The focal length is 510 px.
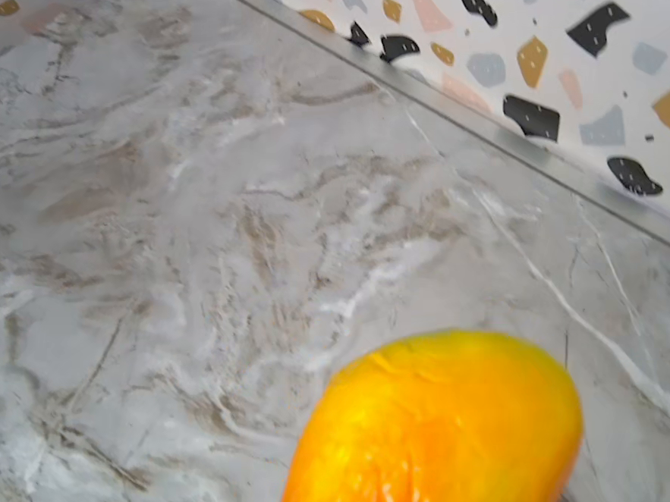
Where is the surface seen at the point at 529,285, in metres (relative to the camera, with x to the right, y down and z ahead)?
(0.150, 0.025, 0.381)

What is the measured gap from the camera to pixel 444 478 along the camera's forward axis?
2.50 inches

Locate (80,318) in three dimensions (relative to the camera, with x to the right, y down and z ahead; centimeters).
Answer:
(-19.5, 5.1, 41.1)

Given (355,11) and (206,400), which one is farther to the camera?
(355,11)

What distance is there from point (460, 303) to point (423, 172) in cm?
12.2

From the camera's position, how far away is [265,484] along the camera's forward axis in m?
0.332

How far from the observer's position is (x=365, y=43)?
55.3 centimetres

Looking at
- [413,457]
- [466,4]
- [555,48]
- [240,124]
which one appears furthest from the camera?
[240,124]

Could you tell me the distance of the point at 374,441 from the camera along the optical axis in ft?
0.223

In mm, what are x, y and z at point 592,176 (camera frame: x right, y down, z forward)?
(233, -62, 450)

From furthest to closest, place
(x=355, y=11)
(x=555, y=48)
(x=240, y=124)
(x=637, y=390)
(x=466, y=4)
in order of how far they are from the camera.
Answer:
1. (x=355, y=11)
2. (x=240, y=124)
3. (x=466, y=4)
4. (x=555, y=48)
5. (x=637, y=390)

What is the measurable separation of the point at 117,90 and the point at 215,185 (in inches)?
6.27

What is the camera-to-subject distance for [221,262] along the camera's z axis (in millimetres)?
423

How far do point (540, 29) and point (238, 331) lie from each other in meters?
0.320

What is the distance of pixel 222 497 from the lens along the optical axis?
33.1 centimetres

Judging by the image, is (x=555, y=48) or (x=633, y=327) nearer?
(x=633, y=327)

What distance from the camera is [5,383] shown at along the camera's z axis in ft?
1.282

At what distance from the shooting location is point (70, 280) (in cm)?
43.0

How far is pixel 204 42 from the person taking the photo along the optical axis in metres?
0.558

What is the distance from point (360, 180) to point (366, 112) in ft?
0.242

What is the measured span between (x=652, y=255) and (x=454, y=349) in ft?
1.254

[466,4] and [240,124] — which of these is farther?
[240,124]

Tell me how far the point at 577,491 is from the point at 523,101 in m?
0.308
